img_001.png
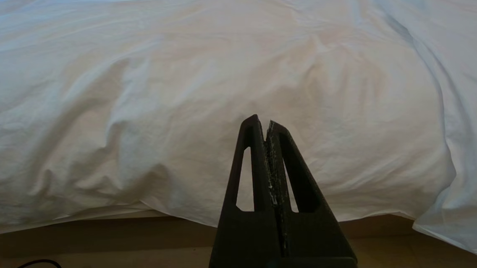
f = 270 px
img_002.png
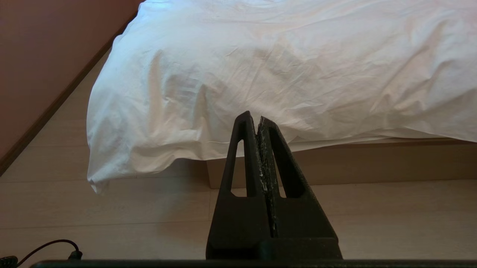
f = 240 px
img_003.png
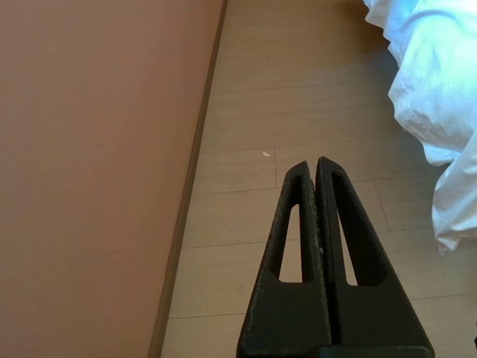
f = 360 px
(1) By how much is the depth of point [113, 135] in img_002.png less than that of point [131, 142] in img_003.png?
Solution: 238 mm
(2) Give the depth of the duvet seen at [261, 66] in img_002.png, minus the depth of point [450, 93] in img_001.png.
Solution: 117 mm
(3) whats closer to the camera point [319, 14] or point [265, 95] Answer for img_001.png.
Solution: point [265, 95]
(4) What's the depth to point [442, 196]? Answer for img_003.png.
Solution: roughly 614 mm
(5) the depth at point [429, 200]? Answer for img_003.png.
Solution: roughly 970 mm
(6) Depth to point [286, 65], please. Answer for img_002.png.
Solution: roughly 496 mm
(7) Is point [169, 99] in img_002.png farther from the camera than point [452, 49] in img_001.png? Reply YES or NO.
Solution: YES
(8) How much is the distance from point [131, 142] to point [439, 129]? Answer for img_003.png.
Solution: roughly 604 mm
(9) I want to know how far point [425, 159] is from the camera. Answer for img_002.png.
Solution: roughly 849 mm
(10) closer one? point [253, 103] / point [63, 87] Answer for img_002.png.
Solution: point [253, 103]
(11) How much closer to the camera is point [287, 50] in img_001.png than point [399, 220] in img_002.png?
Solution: 431 mm
